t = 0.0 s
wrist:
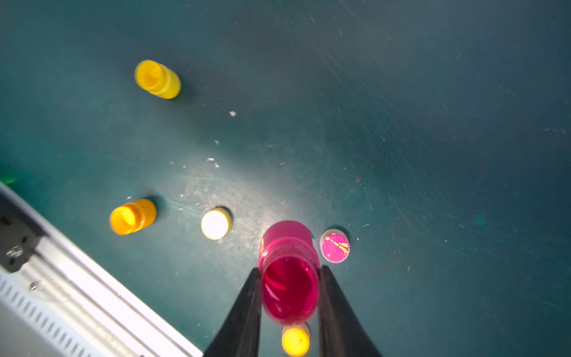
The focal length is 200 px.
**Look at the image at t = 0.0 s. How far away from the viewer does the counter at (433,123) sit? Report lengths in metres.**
0.227

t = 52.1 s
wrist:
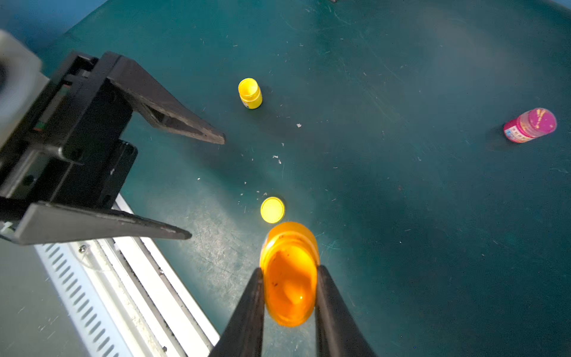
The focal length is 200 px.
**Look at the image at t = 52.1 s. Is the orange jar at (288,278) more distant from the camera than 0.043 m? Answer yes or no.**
yes

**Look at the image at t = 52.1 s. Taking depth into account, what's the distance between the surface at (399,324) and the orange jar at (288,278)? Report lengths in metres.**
0.243

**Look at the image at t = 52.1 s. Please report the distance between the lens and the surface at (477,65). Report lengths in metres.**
0.331

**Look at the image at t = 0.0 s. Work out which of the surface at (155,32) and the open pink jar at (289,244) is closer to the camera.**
open pink jar at (289,244)

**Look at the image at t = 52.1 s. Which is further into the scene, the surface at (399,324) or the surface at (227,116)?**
surface at (227,116)

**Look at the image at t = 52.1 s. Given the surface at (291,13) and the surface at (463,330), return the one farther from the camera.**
surface at (291,13)

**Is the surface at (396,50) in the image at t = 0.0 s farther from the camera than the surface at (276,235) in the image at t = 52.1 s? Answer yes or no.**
yes

